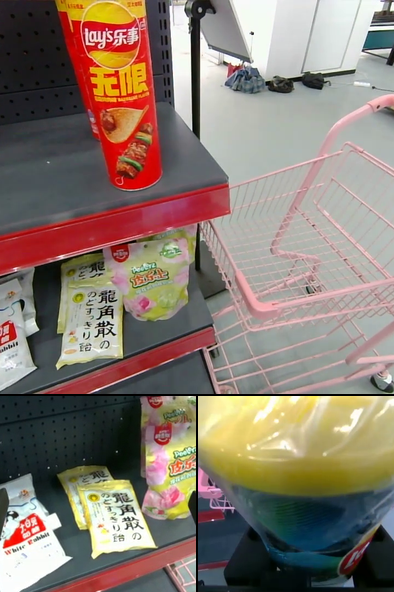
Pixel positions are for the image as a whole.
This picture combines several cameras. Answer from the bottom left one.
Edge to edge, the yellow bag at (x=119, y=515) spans 0.119m.
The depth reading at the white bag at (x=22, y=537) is 0.436m.
